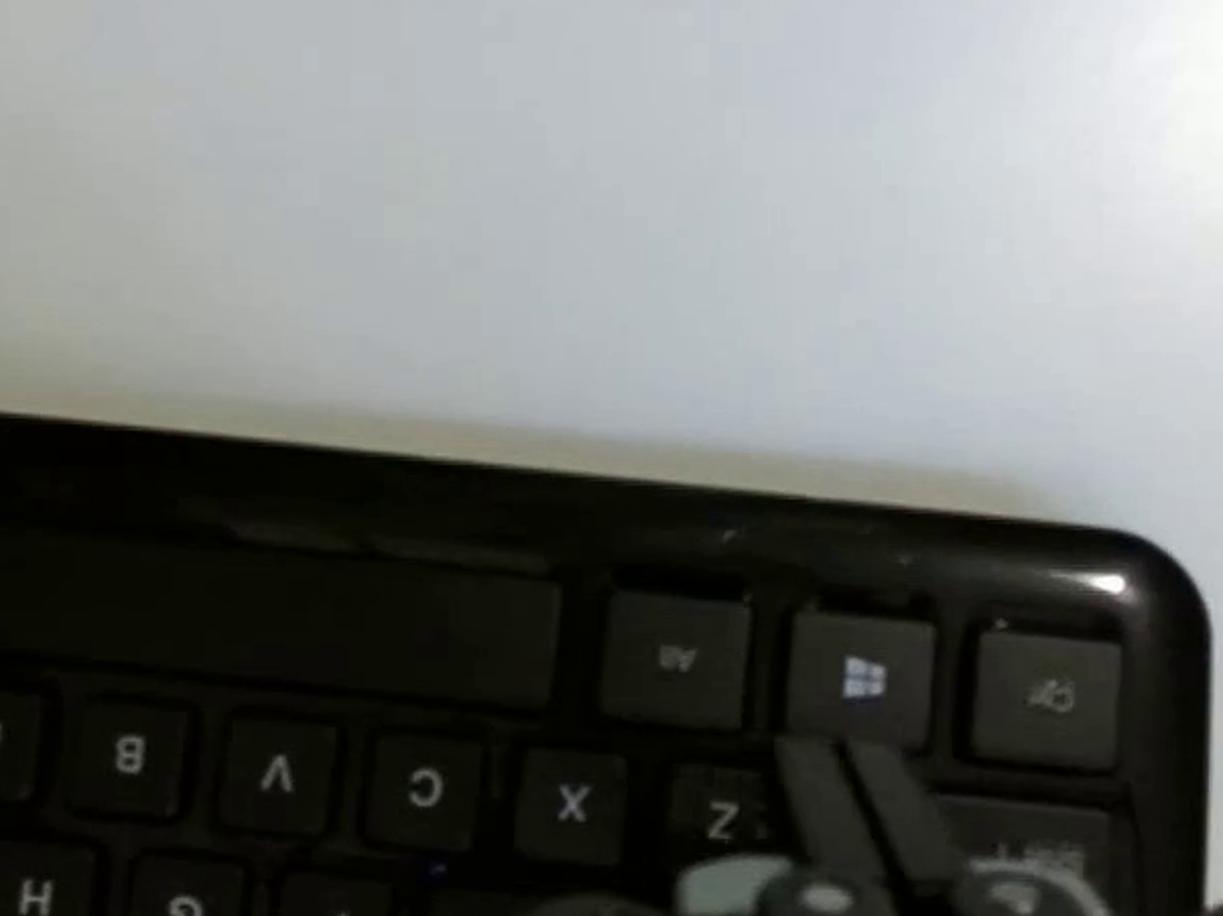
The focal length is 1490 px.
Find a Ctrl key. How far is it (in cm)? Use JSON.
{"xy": [1045, 697], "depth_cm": 18.8}
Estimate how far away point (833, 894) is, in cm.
12.8
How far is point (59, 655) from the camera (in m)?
0.192
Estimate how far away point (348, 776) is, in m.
0.191
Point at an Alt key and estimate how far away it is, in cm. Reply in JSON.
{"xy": [673, 659], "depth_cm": 19.0}
